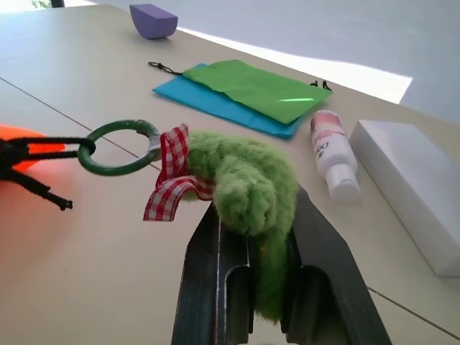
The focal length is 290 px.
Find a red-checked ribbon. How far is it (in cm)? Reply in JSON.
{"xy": [175, 182], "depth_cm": 8.1}
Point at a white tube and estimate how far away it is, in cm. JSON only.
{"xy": [336, 161], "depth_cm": 28.8}
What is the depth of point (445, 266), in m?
0.23
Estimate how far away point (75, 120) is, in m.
0.33
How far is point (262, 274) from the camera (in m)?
0.06
